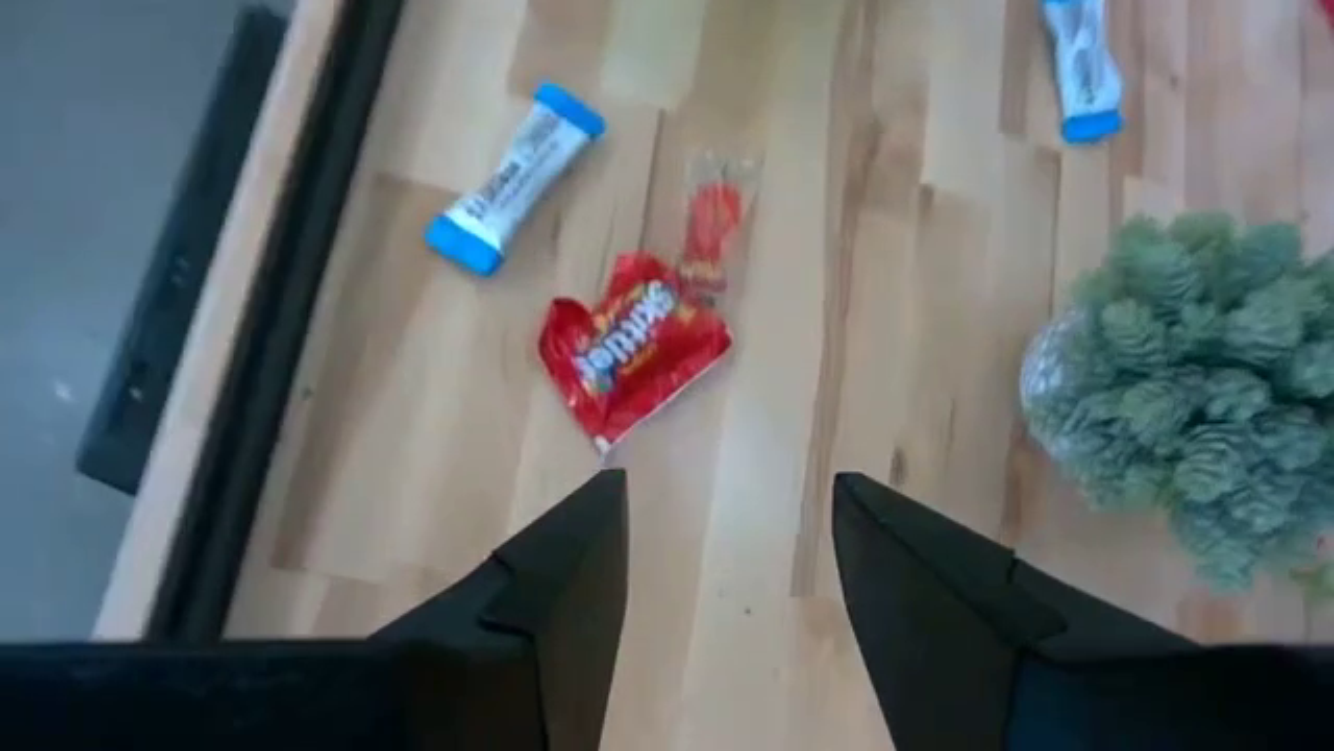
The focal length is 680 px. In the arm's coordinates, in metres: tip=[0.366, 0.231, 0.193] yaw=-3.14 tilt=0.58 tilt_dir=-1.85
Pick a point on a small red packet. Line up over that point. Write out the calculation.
Small red packet: pixel (628, 351)
Where the gripper would land: (619, 513)
Offset right in the image: about 0.001 m
Offset up in the image: about 0.068 m
Image right, in the arm's axes = (cos(yaw), sin(yaw)) = (cos(-3.14), sin(-3.14)) = (-1.000, -0.002)
Image up, in the arm's axes = (-sin(yaw), cos(yaw)) = (0.002, -1.000)
Move = offset right * image right + offset up * image up = 0.001 * (-1.000, -0.002) + 0.068 * (0.002, -1.000) = (-0.001, -0.068) m
Target = tip + move = (0.366, 0.231) + (-0.001, -0.068) = (0.365, 0.163) m
Distance to move = sqrt((-0.001)^2 + (-0.068)^2) = 0.068 m
Lined up before the move (within 0.02 m)? 0.068 >= 0.02, so no
